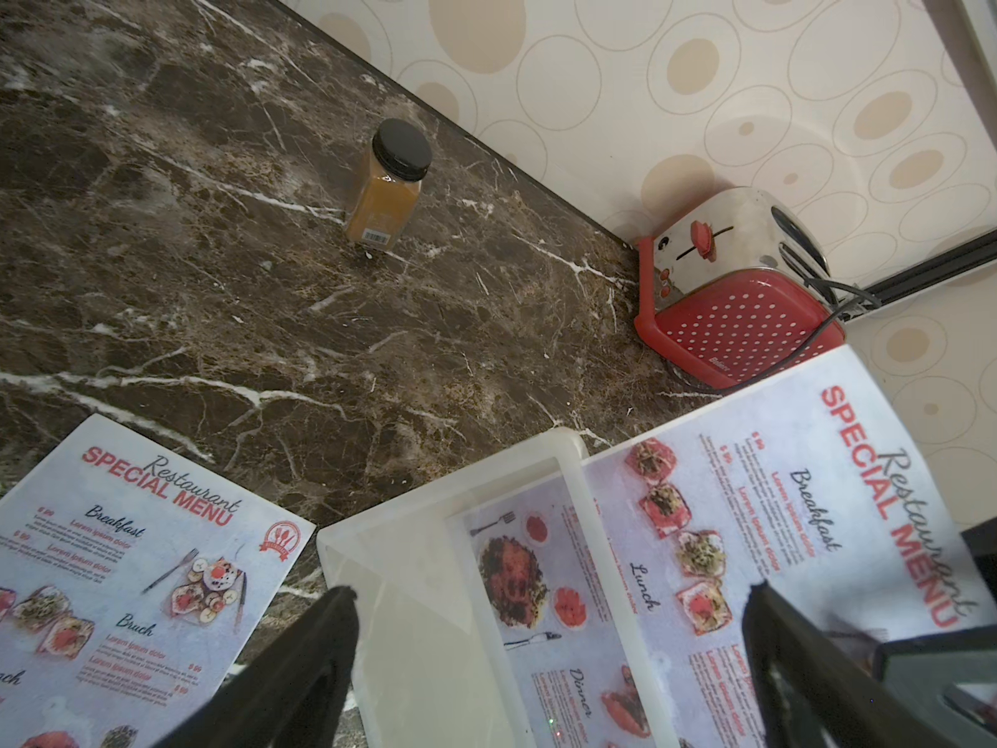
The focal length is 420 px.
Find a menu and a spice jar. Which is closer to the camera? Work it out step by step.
Menu: pixel (126, 562), depth ~ 23.4 cm
Spice jar: pixel (397, 159), depth ~ 31.1 cm
Compare the depths: 23.4 < 31.1
Answer: menu
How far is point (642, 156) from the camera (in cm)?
58.5
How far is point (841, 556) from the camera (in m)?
0.147
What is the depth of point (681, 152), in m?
0.578
